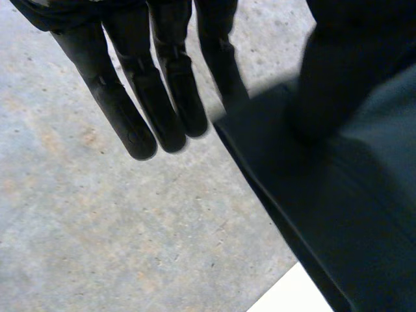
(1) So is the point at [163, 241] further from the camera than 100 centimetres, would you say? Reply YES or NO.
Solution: NO
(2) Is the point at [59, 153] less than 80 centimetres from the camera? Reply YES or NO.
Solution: YES
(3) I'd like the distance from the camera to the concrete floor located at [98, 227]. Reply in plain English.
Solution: The estimated depth of the concrete floor located at [98, 227] from the camera is 41.9 centimetres.
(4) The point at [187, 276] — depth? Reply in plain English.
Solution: The point at [187, 276] is at a depth of 43.4 centimetres.
